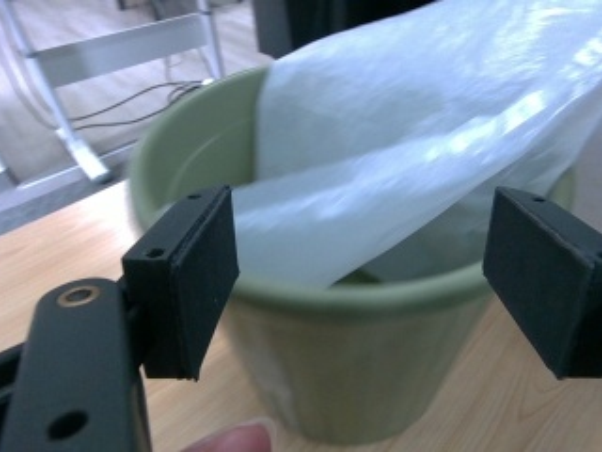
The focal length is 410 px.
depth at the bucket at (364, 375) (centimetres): 18.6
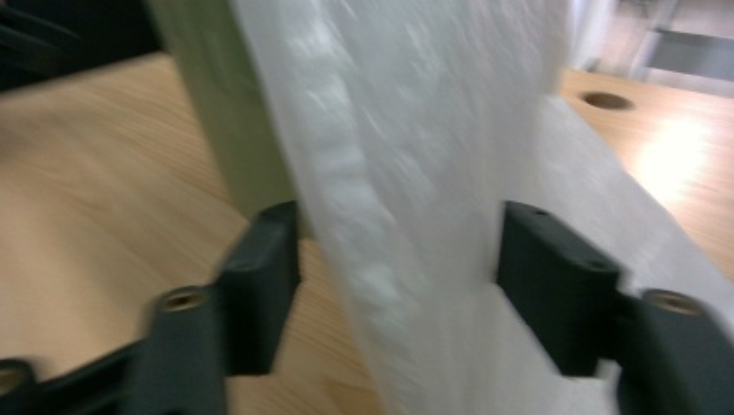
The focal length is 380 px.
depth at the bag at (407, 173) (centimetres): 12.0
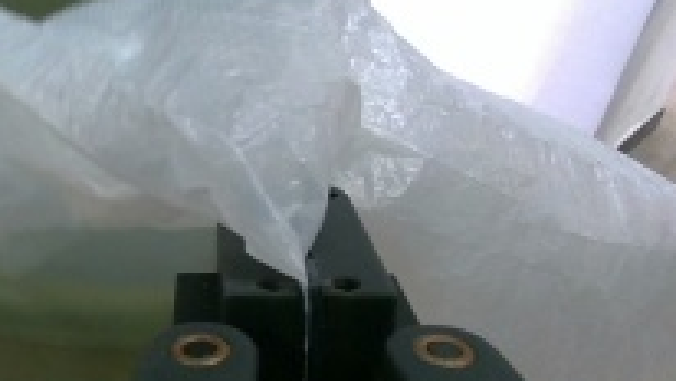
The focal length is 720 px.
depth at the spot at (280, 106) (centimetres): 11.9
